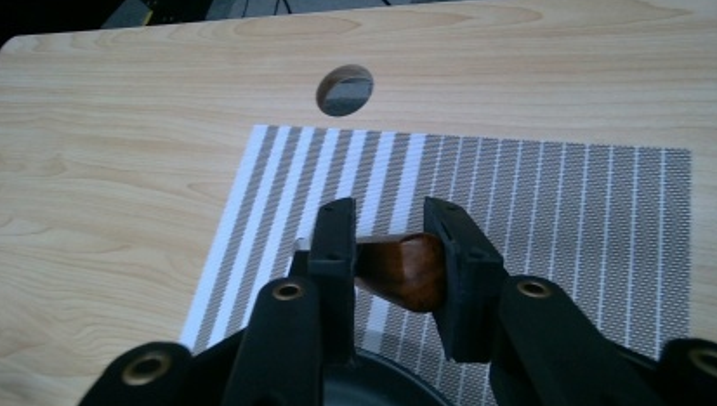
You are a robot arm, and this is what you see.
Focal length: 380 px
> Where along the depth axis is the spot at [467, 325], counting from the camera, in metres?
0.074 metres or so.
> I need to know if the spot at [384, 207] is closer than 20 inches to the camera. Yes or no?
Yes
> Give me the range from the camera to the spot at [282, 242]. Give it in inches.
I'd say 10.9 inches.
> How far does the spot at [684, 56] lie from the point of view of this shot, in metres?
Close to 0.231 metres.
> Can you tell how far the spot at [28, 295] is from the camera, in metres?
Somewhere near 0.345 metres.
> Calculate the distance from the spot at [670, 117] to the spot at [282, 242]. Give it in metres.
It's about 0.260 metres.
